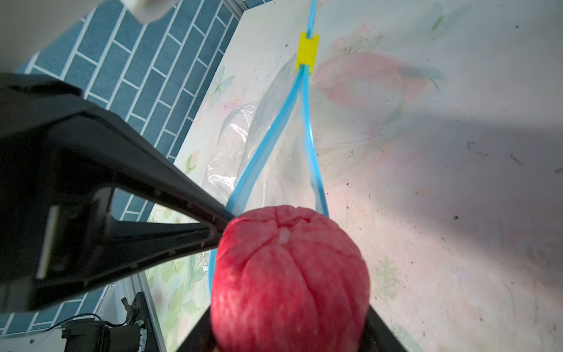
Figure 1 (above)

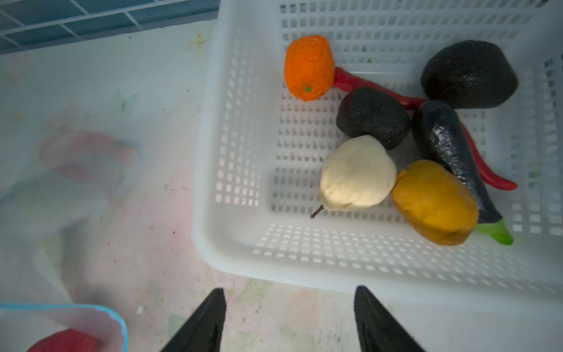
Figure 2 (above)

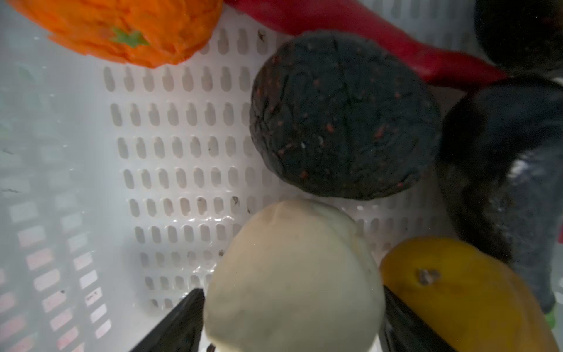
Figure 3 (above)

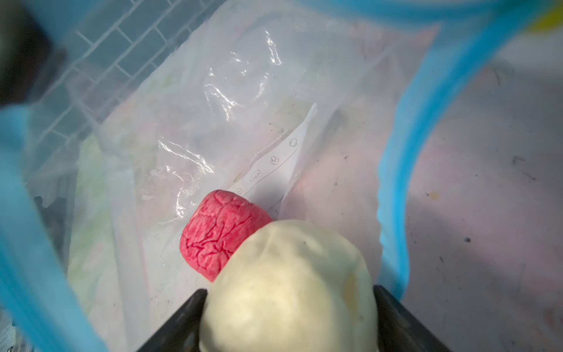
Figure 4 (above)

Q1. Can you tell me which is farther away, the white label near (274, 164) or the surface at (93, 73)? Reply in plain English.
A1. I think the surface at (93, 73).

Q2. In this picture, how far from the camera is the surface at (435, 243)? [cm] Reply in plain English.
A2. Around 13.5 cm.

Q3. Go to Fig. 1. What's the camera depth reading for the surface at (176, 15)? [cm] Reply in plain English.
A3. 51.6 cm from the camera.

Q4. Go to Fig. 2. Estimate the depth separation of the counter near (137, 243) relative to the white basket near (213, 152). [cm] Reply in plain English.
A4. Just about 10.7 cm.

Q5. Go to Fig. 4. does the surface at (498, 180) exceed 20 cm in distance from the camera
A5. nope

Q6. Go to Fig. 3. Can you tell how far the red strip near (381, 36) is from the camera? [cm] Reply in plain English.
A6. The camera is 8.4 cm from the red strip near (381, 36).

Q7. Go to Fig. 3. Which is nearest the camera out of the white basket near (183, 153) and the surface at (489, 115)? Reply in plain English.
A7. The surface at (489, 115) sits closer.

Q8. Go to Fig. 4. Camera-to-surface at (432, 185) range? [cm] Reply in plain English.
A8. Roughly 14.9 cm from the viewpoint.

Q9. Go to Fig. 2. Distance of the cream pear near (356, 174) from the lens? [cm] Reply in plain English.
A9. Roughly 18.9 cm.

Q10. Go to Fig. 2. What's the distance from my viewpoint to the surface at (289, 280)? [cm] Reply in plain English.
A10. Roughly 15.0 cm from the viewpoint.

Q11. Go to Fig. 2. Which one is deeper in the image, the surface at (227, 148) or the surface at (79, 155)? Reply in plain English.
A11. The surface at (79, 155) is the farther one.

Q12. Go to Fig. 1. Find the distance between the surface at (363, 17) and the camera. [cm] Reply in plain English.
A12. It's roughly 29.3 cm from the lens.

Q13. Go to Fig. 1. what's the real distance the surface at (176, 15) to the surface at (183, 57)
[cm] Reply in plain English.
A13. Approximately 8.9 cm.

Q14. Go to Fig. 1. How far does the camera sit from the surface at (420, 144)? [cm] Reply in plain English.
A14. The depth is 20.2 cm.

